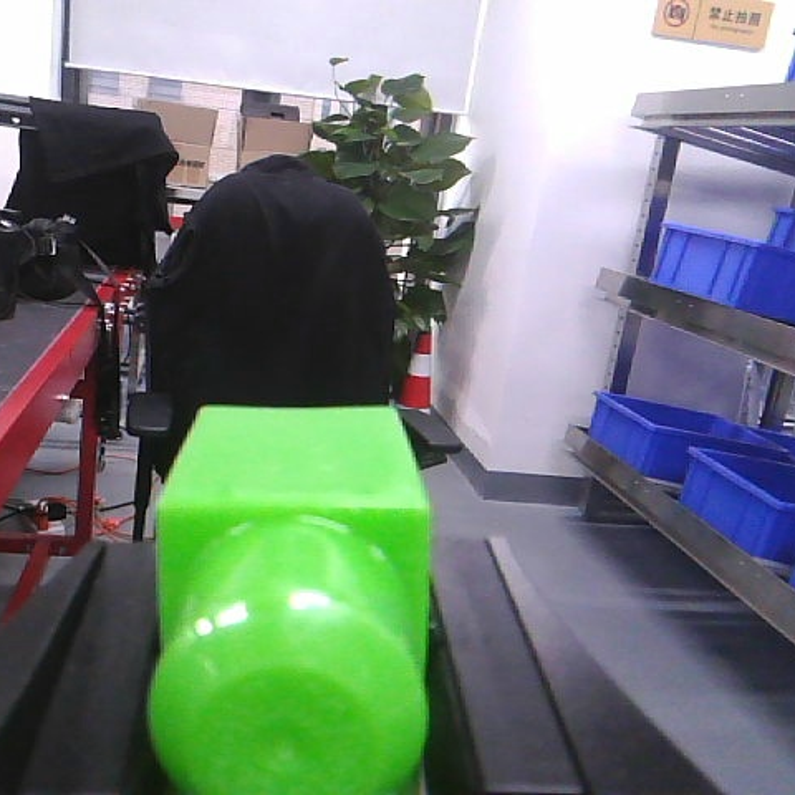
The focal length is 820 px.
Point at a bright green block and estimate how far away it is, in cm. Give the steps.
Pixel: (293, 517)
Edge pixels: (161, 598), (428, 603)
Size in the image = sqrt((428 - 161)**2 + (603 - 598)**2) = 267 px
Actual size ~ 2.9 cm
Depth = focal length * actual size / size in the image = 820 * 2.9 / 267 = 8.9 cm
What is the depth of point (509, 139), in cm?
279.7
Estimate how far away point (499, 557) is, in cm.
10.6
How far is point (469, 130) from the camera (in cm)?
315.5
